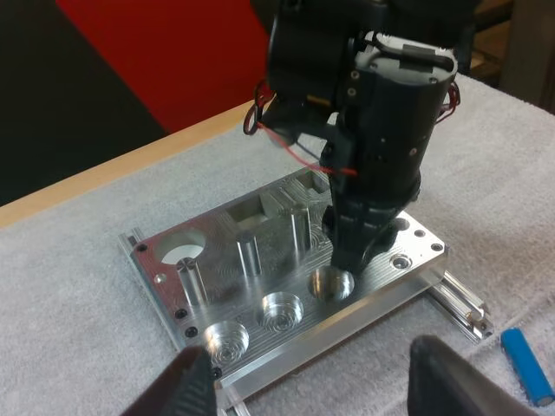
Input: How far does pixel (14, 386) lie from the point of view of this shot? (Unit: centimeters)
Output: around 47.5 centimeters
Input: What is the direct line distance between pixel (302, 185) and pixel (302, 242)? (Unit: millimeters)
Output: around 97 millimeters
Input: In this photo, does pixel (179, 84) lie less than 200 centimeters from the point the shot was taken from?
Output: yes
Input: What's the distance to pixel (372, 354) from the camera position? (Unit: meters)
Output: around 0.463 meters
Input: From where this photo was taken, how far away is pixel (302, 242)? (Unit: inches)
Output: around 19.0 inches
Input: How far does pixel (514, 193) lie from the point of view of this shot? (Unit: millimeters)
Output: around 589 millimeters
